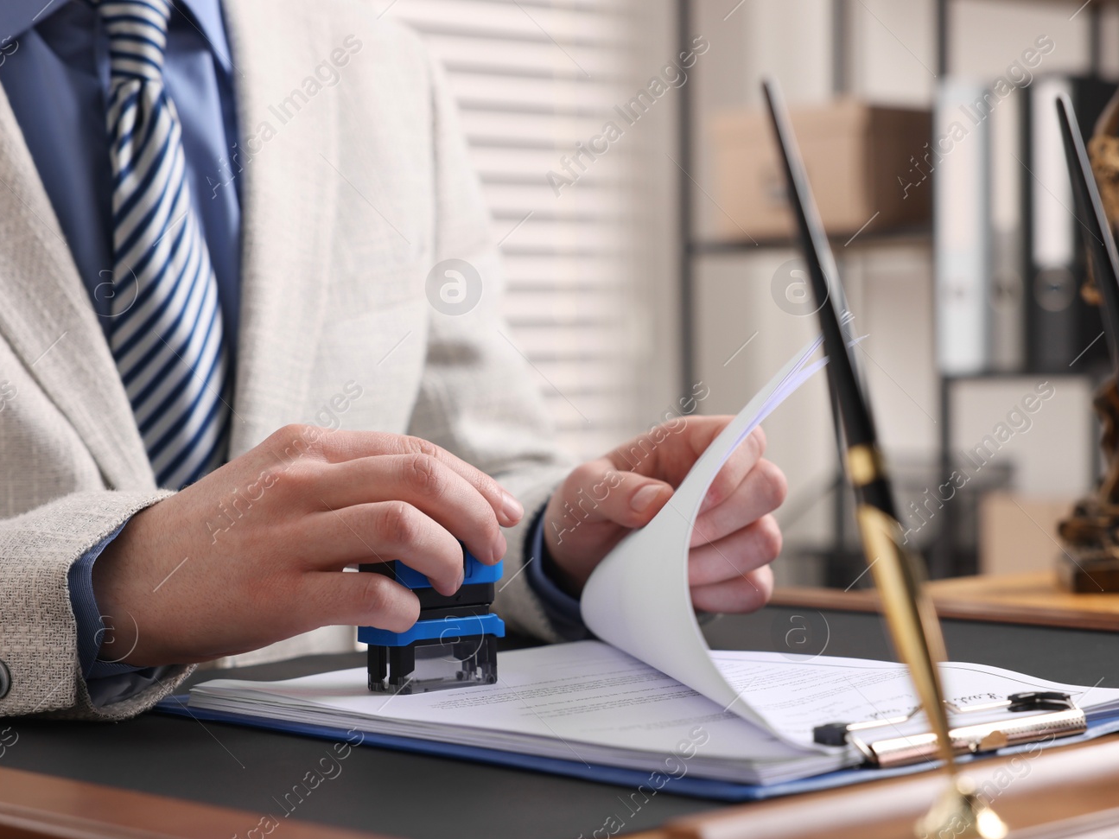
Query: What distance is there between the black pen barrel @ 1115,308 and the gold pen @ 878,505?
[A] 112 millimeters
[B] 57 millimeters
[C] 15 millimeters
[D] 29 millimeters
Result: A
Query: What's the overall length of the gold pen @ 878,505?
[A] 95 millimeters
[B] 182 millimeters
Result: B
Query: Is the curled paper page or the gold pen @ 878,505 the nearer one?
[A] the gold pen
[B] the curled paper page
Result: A
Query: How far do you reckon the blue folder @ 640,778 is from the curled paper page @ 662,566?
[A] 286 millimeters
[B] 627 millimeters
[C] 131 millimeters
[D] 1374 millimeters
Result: C
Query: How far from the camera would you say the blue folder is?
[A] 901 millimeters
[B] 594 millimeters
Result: B
